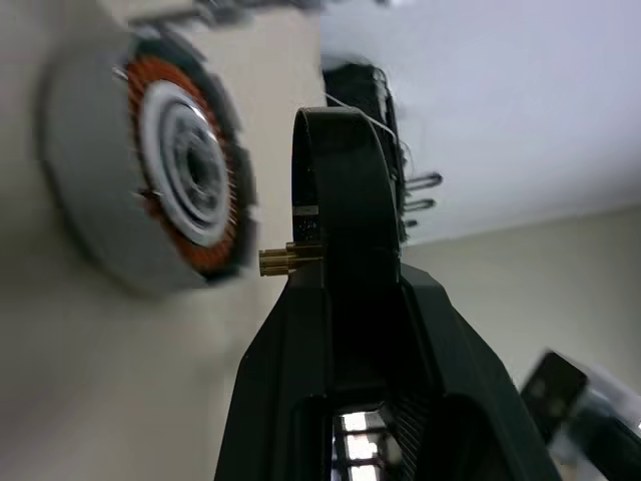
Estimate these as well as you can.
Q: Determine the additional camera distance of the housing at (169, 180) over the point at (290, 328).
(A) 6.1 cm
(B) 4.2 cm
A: (A) 6.1 cm
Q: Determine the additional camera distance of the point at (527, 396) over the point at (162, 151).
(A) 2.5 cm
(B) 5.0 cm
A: (B) 5.0 cm
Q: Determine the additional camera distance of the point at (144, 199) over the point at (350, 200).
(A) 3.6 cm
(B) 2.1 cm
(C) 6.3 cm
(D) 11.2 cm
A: (A) 3.6 cm
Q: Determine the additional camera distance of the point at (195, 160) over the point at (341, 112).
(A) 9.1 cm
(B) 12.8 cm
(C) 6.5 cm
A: (C) 6.5 cm
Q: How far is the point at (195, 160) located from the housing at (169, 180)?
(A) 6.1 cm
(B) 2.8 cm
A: (B) 2.8 cm
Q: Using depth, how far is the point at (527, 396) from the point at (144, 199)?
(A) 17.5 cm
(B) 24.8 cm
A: (A) 17.5 cm
